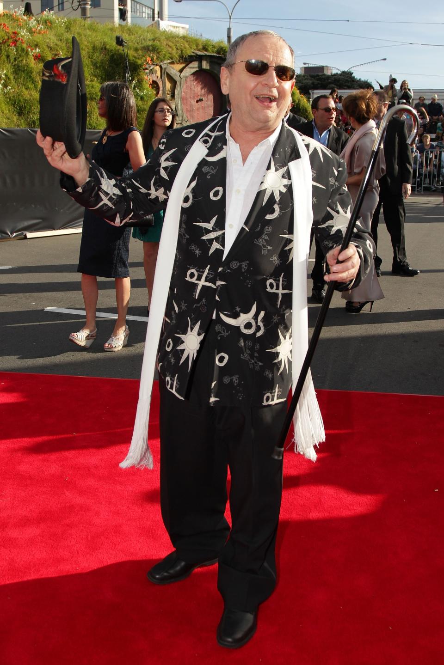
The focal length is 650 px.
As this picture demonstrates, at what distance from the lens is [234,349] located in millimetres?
2125

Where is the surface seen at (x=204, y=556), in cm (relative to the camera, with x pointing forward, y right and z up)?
(256, -7, -88)

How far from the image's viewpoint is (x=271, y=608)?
2.39 meters

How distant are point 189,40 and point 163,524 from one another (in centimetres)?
2202

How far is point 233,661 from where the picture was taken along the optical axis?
214 cm

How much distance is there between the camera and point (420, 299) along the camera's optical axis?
6.95 meters

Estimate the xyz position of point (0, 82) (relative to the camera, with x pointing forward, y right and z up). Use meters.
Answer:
(14.16, -4.82, 5.45)

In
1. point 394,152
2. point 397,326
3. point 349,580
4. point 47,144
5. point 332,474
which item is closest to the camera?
point 47,144

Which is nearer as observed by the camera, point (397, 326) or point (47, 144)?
point (47, 144)

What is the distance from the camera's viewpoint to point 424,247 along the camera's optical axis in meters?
10.2

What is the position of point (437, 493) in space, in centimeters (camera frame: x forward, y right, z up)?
(314, 104, -78)

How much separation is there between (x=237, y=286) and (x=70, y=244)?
864 centimetres

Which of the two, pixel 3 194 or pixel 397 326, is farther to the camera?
pixel 3 194

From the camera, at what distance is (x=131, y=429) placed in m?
3.85

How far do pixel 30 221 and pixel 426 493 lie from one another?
364 inches

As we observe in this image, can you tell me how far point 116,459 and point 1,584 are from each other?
3.51 ft

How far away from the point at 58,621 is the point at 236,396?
103 cm

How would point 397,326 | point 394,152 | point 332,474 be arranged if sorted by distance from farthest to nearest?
point 394,152 > point 397,326 > point 332,474

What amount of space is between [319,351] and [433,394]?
1118 millimetres

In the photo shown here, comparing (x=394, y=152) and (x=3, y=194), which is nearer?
(x=394, y=152)

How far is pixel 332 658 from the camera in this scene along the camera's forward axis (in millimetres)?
2156

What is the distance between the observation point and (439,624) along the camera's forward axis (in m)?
2.30

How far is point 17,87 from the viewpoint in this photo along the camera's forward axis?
1452 cm
